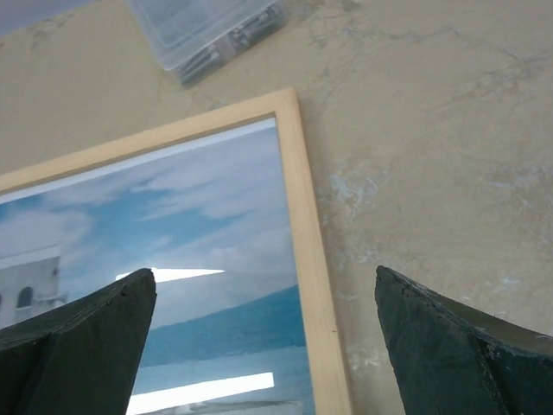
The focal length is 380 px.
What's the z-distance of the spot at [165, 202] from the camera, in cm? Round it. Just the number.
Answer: 33
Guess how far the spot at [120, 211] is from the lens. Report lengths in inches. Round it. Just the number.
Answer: 13
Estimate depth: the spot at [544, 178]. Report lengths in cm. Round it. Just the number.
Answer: 25
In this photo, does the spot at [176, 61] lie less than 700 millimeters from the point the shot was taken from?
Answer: yes
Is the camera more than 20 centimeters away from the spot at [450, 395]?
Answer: no
